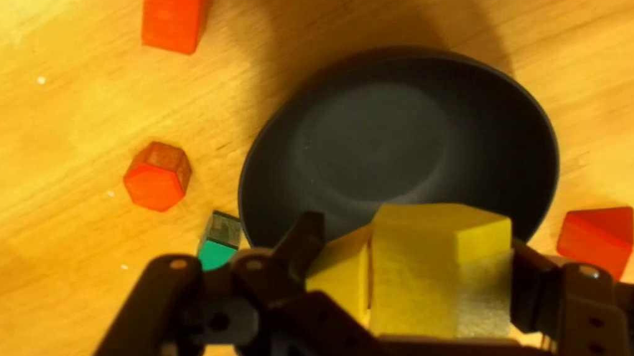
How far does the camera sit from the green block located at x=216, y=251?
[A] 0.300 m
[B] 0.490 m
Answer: [A] 0.300 m
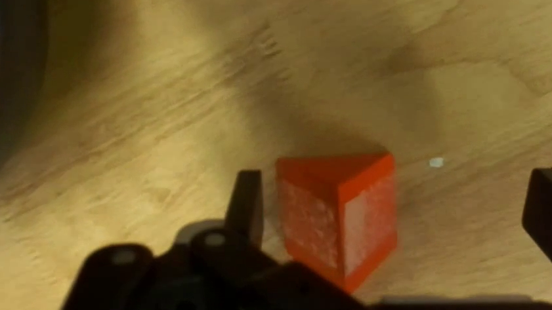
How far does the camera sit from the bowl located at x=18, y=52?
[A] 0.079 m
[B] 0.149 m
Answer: [B] 0.149 m
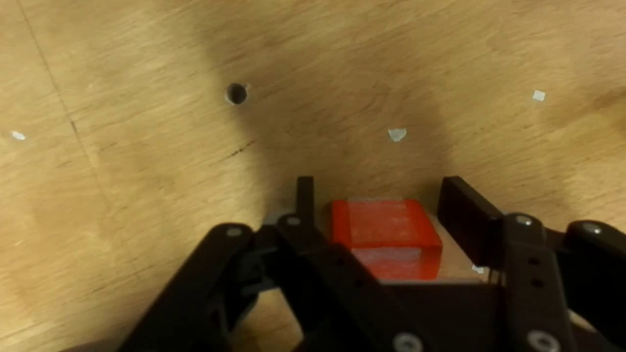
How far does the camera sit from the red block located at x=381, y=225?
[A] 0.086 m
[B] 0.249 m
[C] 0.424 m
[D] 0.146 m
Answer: [D] 0.146 m
